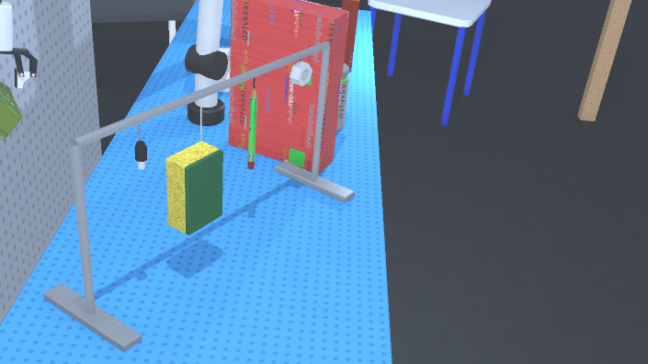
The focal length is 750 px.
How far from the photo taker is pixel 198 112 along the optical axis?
1.51 meters

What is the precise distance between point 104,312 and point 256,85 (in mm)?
539

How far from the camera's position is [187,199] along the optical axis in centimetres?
101.9

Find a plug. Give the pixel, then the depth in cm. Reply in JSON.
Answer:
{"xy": [141, 153], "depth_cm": 95.6}

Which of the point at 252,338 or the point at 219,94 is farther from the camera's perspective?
the point at 219,94

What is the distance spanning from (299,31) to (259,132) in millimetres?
224

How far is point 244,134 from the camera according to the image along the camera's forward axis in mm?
1438

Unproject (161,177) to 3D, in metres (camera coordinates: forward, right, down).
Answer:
(1.339, -0.288, -0.007)

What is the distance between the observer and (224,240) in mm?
1192

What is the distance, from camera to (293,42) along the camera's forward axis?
4.280 ft

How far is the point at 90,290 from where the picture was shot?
97.8 cm

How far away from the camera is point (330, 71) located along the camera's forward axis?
1301 millimetres

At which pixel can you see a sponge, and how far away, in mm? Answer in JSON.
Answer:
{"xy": [194, 187], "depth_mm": 1020}

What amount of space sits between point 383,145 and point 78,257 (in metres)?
1.96

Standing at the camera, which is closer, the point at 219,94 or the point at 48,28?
the point at 219,94

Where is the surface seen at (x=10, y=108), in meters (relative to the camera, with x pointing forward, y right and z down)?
(0.982, -0.403, -0.095)

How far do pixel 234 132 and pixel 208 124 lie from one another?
10.1cm

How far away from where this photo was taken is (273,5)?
4.237 feet
